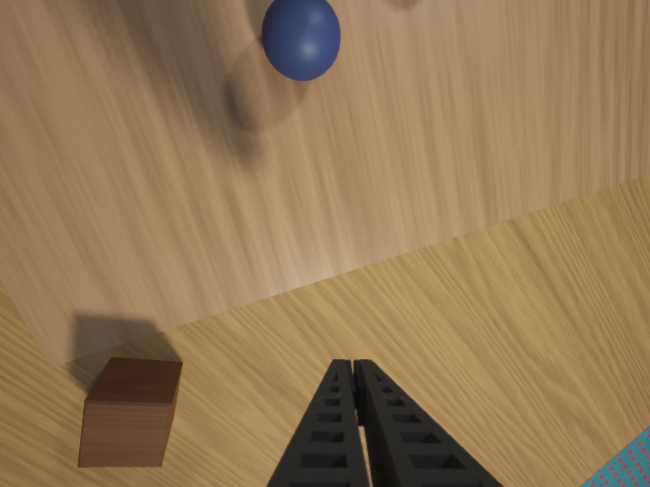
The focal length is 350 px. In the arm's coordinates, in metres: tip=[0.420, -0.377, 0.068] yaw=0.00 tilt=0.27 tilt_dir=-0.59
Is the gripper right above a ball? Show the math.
Ball: at (301, 38)
Spot straight below the gripper: (307, 285)
Offset right in the picture ≈ -0.009 m
Offset up in the picture ≈ 0.113 m
Picture right, in the arm's axes = (cos(yaw), sin(yaw)) = (cos(0.00), sin(0.00)) = (1.000, 0.000)
Picture up, in the arm's axes = (-sin(yaw), cos(yaw)) = (0.000, 1.000)
Move = offset right × picture right + offset up × picture up = -0.009 × (1.000, 0.000) + 0.113 × (0.000, 1.000) = (-0.009, 0.113) m
Target = tip + move = (0.420, -0.377) + (-0.009, 0.113) = (0.411, -0.264) m
Length of the move = √((-0.009)² + 0.113²) = 0.113 m
Lined up (within 0.02 m)? 0.113 ≥ 0.02, so no
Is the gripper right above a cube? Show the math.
Cube: at (129, 414)
Spot straight below the gripper: (307, 285)
Offset right in the picture ≈ -0.085 m
Offset up in the picture ≈ -0.040 m
Picture right, in the arm's axes = (cos(yaw), sin(yaw)) = (cos(0.00), sin(0.00)) = (1.000, 0.000)
Picture up, in the arm's axes = (-sin(yaw), cos(yaw)) = (0.000, 1.000)
Move = offset right × picture right + offset up × picture up = -0.085 × (1.000, 0.000) + (-0.040) × (0.000, 1.000) = (-0.085, -0.040) m
Target = tip + move = (0.420, -0.377) + (-0.085, -0.040) = (0.335, -0.417) m
Length of the move = √((-0.085)² + (-0.040)²) = 0.094 m
Lined up (within 0.02 m)? 0.094 ≥ 0.02, so no
